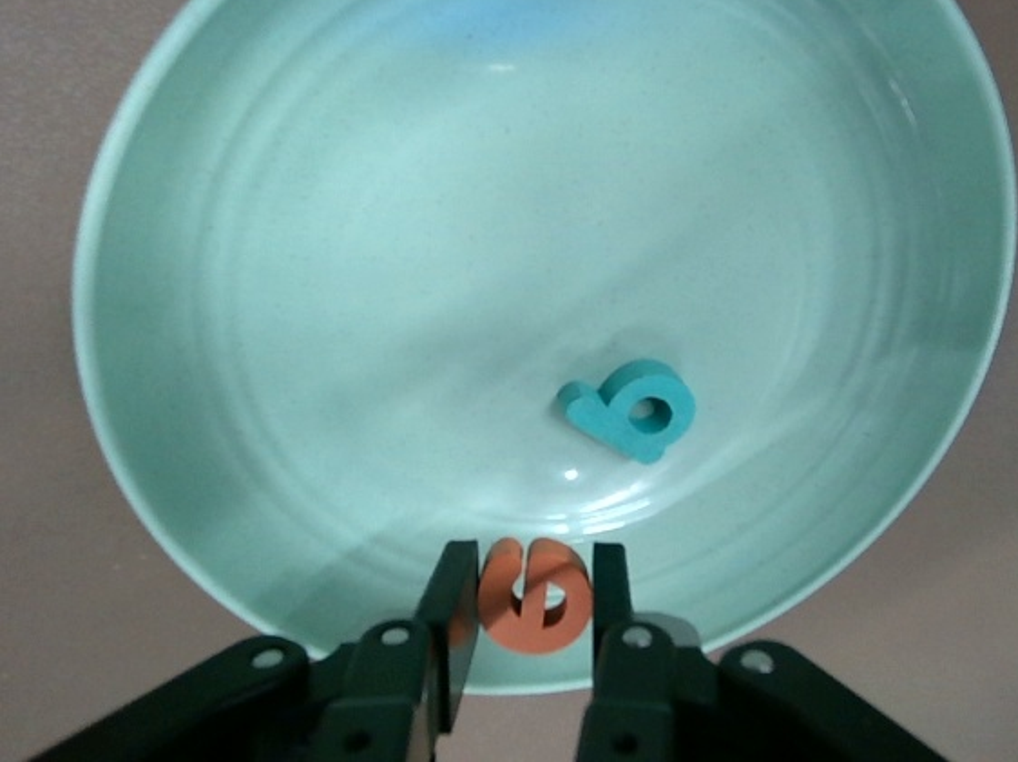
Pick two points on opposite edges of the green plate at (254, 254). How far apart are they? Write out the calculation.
Physical span ≈ 18.9 cm
Edges: (75, 272), (1011, 272)
Apparent span = 1011 − 75 = 936 px
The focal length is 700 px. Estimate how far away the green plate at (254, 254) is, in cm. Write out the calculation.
Distance from the camera = focal length × physical span ÷ apparent span = 700 × 18.9 ÷ 936 = 14.1 cm
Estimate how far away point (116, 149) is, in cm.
11.0
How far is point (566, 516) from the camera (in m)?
0.194
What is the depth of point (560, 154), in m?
0.150
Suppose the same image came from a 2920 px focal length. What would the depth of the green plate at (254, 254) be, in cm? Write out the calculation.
Distance from the camera = focal length × physical span ÷ apparent span = 2920 × 18.9 ÷ 936 = 59.0 cm
